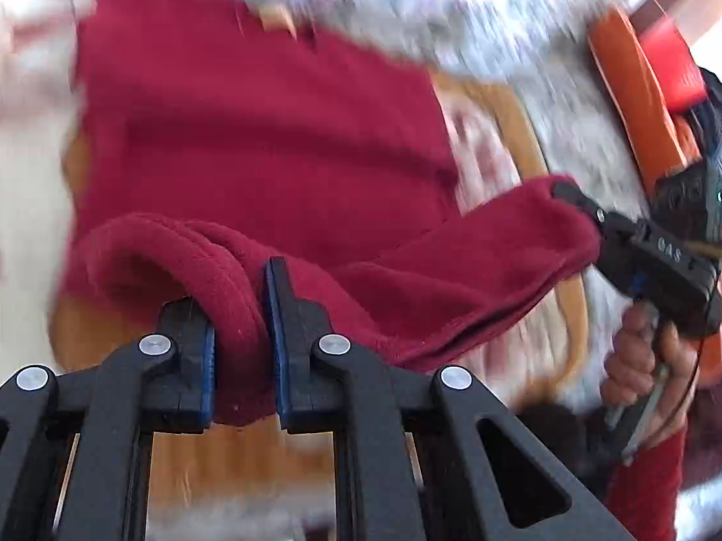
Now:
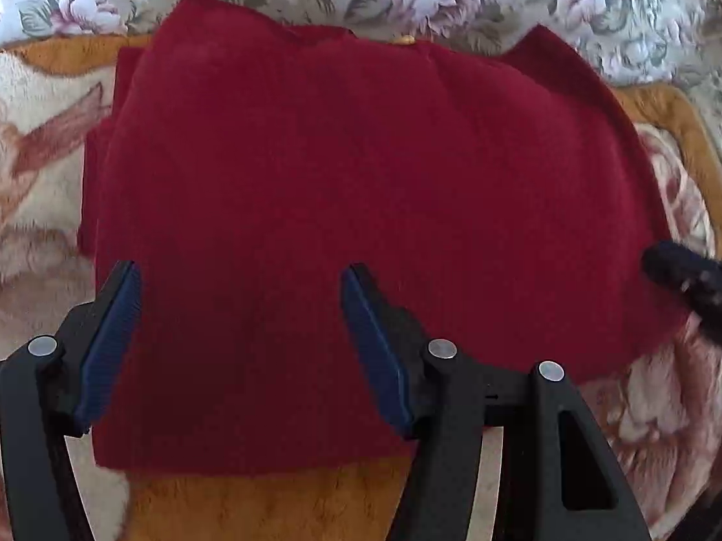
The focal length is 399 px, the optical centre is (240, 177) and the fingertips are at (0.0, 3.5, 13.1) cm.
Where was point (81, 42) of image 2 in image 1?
out of view
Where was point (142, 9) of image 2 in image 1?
out of view
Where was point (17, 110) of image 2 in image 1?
[13, 5]
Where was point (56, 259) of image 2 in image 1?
[48, 99]
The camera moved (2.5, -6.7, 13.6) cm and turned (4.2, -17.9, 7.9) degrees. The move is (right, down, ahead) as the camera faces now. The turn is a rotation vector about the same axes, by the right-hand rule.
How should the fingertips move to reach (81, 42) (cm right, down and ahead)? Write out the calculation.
Match in image 1: out of view, so can't triangulate
Estimated depth: about 27.5 cm
Right of the camera: about -12.1 cm
Down from the camera: about -10.3 cm
From the fingertips = (right, down, depth) - fingertips = (-12.1, -10.3, 27.5) - (0.0, 3.5, 13.1) = (-12.1, -13.8, 14.4) cm
Between the fingers? no
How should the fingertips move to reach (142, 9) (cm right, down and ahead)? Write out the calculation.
Match in image 1: out of view, so can't triangulate
Estimated depth: about 27.7 cm
Right of the camera: about -7.4 cm
Down from the camera: about -12.7 cm
From the fingertips = (right, down, depth) - fingertips = (-7.4, -12.7, 27.7) - (0.0, 3.5, 13.1) = (-7.4, -16.2, 14.6) cm
Between the fingers? no
